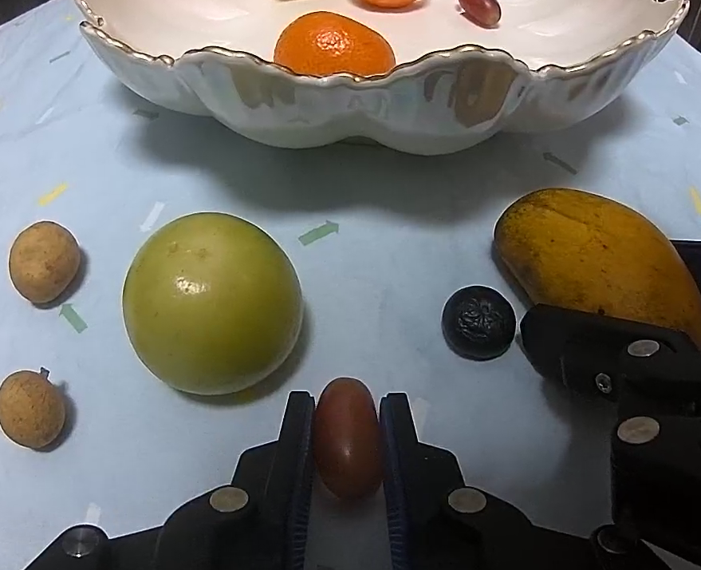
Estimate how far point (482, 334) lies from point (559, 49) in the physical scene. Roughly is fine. 171 mm.
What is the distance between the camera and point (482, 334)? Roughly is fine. 131 mm.
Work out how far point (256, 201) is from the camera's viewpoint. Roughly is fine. 172 mm.
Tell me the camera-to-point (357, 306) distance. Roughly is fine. 146 mm.
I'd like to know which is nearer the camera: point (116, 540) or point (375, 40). Point (116, 540).
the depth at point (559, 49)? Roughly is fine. 212 mm.
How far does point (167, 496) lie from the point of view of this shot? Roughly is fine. 113 mm.
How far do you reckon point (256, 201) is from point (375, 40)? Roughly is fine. 74 mm.
